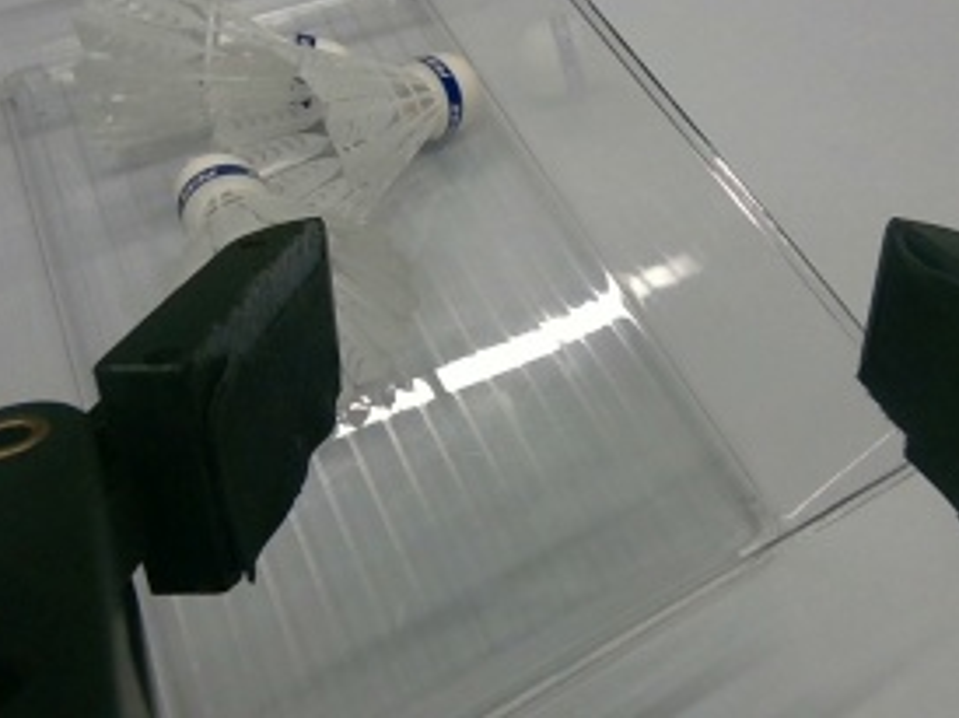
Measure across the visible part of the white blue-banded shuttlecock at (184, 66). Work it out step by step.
Real span ~ 5.1 cm
Edge pixels: (145, 143), (219, 0)
Apparent span = sqrt((219 - 145)**2 + (143 - 0)**2) = 161 px
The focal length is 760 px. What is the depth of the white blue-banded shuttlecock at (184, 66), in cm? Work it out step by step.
Depth = focal length * real span / apparent span = 760 * 5.1 / 161 = 24.1 cm
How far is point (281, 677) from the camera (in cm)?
17.6
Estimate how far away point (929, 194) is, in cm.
27.5
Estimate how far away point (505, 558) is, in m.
0.195
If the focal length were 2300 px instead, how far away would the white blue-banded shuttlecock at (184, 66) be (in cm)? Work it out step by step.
Depth = focal length * real span / apparent span = 2300 * 5.1 / 161 = 72.9 cm
